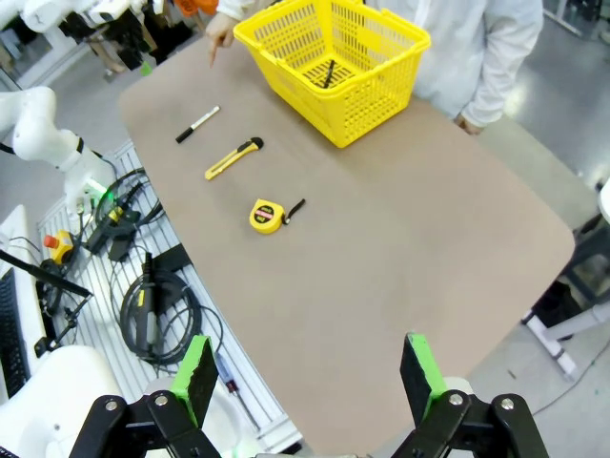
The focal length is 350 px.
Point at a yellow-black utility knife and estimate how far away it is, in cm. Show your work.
Location: (234, 157)
Opposite edges: (205, 175), (261, 140)
Size in the image = √((261 - 205)² + (175 - 140)²) = 66 px
Physical size ≈ 14.3 cm
Depth = focal length × physical size / size in the image = 350 × 14.3 / 66 = 75.8 cm
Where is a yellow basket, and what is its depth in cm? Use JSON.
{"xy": [382, 71], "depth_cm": 51.0}
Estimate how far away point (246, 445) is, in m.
0.59
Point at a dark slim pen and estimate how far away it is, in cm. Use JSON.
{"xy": [330, 71], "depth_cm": 77.6}
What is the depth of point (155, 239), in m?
0.86
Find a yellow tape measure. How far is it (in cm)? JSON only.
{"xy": [267, 215], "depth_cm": 62.4}
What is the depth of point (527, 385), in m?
1.15
